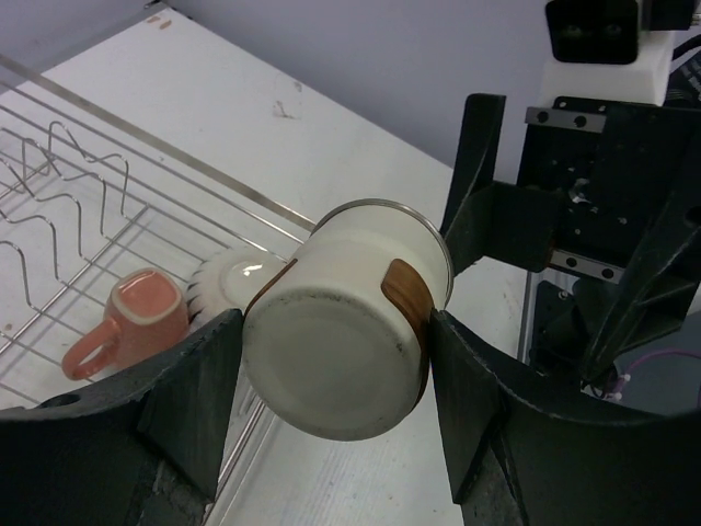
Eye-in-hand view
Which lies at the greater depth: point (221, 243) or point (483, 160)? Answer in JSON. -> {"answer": "point (221, 243)"}
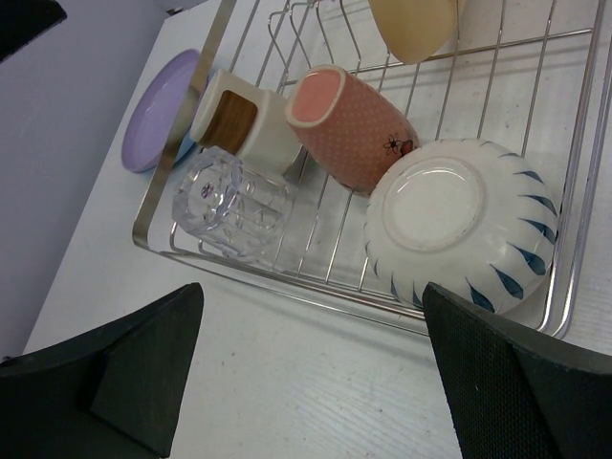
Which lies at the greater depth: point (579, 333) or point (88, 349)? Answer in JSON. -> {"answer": "point (579, 333)"}
